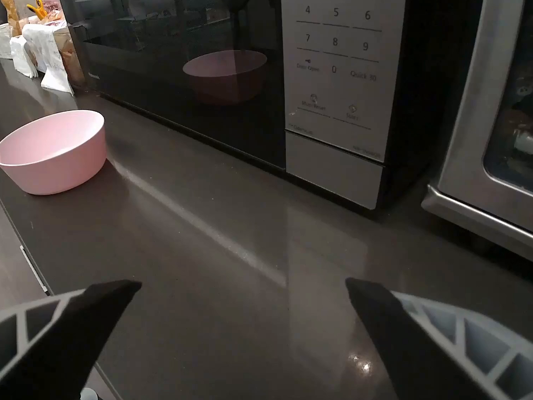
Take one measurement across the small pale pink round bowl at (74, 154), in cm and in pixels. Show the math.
Actual size ≈ 10.1 cm
Edges: (4, 170), (104, 137)
Apparent size = √((104 − 4)² + (170 − 137)²) = 105 px
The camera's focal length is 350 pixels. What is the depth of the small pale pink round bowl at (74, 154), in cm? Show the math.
Distance from the camera = focal length × actual size / apparent size = 350 × 10.1 / 105 = 33.7 cm
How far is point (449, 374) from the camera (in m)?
0.066
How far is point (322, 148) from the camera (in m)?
0.257
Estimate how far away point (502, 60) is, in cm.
14.7
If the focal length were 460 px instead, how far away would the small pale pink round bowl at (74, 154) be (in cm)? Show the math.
Distance from the camera = focal length × actual size / apparent size = 460 × 10.1 / 105 = 44.2 cm
